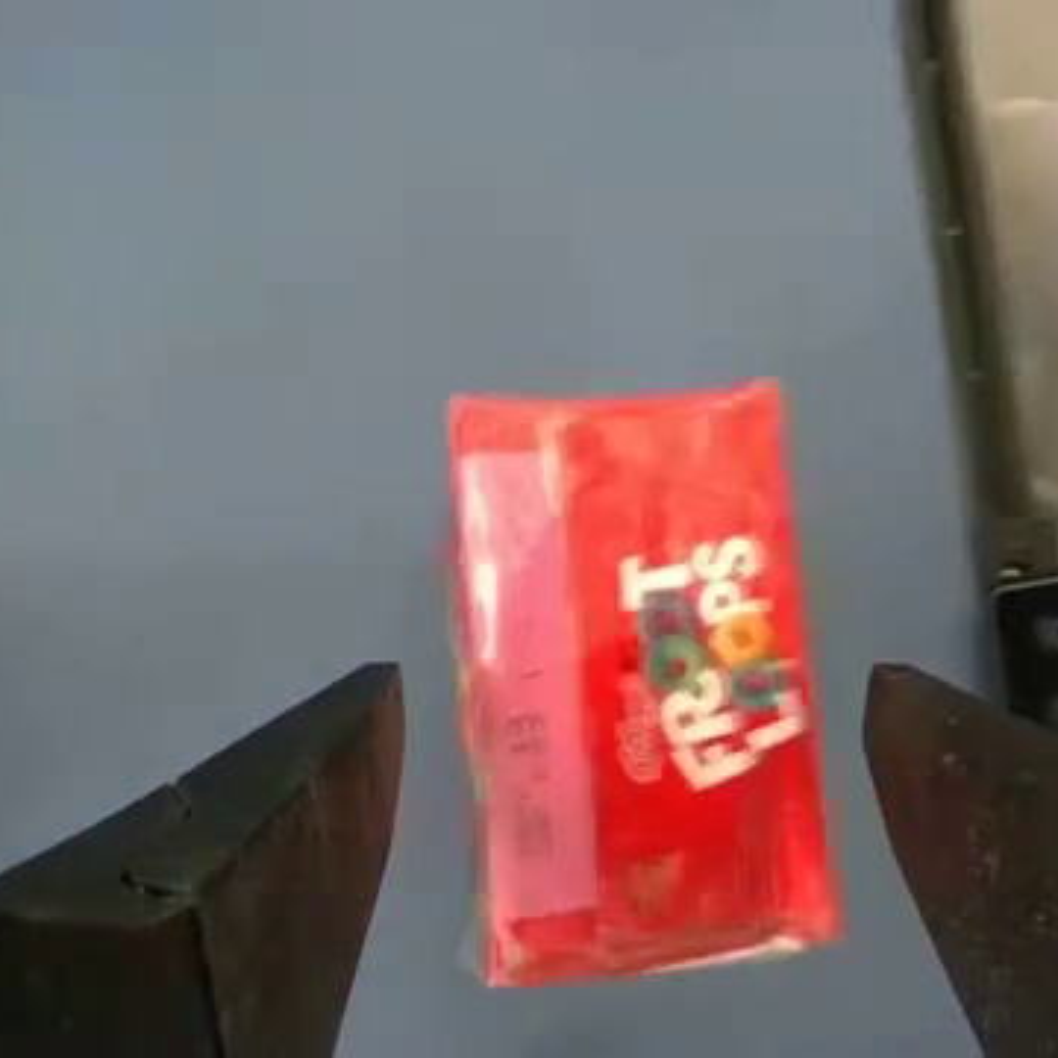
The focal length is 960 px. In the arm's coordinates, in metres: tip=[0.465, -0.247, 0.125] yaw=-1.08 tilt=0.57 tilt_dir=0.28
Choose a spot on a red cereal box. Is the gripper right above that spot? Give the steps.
Red cereal box: at (630, 677)
Going straight down, the gripper lands at: (640, 704)
Error right in the image ≈ -0.002 m
Error up in the image ≈ 0.002 m
Image right, in the arm's axes = (cos(yaw), sin(yaw)) = (cos(-1.08), sin(-1.08)) = (0.471, -0.882)
Image up, in the arm's axes = (-sin(yaw), cos(yaw)) = (0.882, 0.471)
Move = error right × image right + error up × image up = -0.002 × (0.471, -0.882) + 0.002 × (0.882, 0.471) = (0.001, 0.003) m
Goal = tip + move = (0.465, -0.247) + (0.001, 0.003) = (0.466, -0.244) m
Length of the move = √(0.001² + 0.003²) = 0.003 m
Lined up (within 0.02 m)? 0.003 < 0.02, so yes
